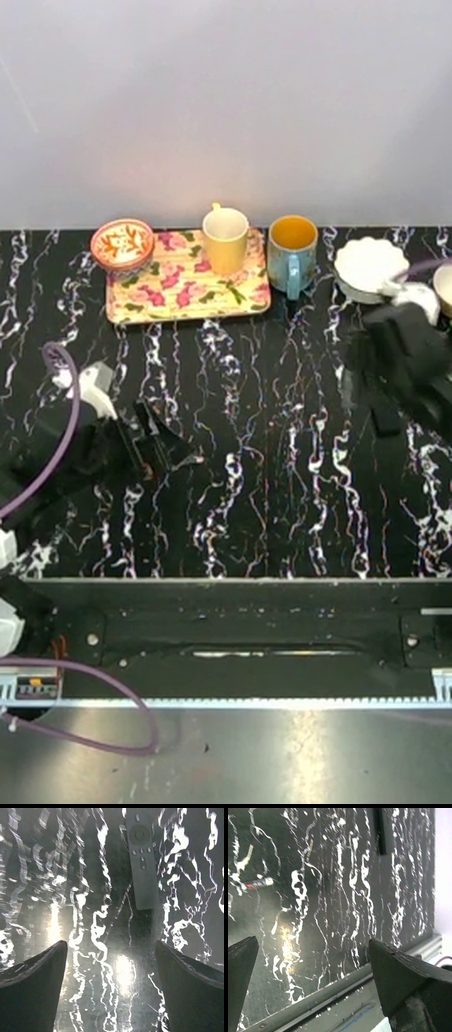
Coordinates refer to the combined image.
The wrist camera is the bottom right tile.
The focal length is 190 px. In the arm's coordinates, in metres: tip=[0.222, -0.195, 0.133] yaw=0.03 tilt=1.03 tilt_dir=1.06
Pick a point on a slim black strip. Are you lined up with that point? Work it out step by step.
Slim black strip: at (380, 826)
Going straight down, the gripper lands at: (248, 927)
Gap right in the picture ≈ 0.291 m
Gap up in the picture ≈ 0.207 m
Picture right, in the arm's axes = (cos(yaw), sin(yaw)) = (cos(0.03), sin(0.03)) = (1.000, 0.030)
Picture up, in the arm's axes = (-sin(yaw), cos(yaw)) = (-0.030, 1.000)
Move = gap right × picture right + gap up × picture up = 0.291 × (1.000, 0.030) + 0.207 × (-0.030, 1.000) = (0.285, 0.216) m
New position = tip + move = (0.222, -0.195) + (0.285, 0.216) = (0.507, 0.021) m
Length of the move = √(0.285² + 0.216²) = 0.358 m
Lined up (within 0.02 m)? 0.358 ≥ 0.02, so no
